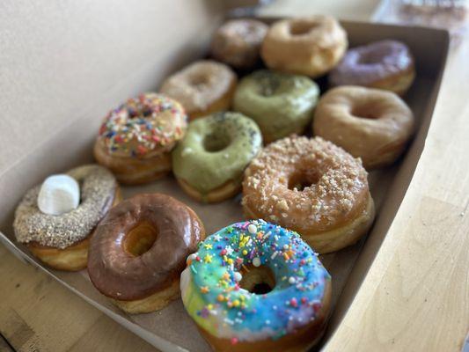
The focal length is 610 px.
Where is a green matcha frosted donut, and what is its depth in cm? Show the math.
Pixel: (216, 155)
Opposite edges: (186, 192), (246, 117)
Span in pixels = √((246 − 186)² + (192 − 117)²) = 96 px
Actual span ≈ 7.9 cm
Depth = focal length × actual span / span in pixels = 610 × 7.9 / 96 = 50.2 cm
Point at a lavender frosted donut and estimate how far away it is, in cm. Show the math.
Pixel: (377, 67)
Opposite edges: (331, 72), (413, 64)
Span in pixels = √((413 − 331)² + (72 − 64)²) = 82 px
Actual span ≈ 7.5 cm
Depth = focal length × actual span / span in pixels = 610 × 7.5 / 82 = 55.8 cm
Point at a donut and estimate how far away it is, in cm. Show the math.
Pixel: (311, 191)
Opposite edges: (251, 165), (372, 221)
Span in pixels = √((372 − 251)² + (221 − 165)²) = 133 px
Actual span ≈ 9.8 cm
Depth = focal length × actual span / span in pixels = 610 × 9.8 / 133 = 44.9 cm
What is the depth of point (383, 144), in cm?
48.8
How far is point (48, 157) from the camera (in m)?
0.51
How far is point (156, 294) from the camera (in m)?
0.43
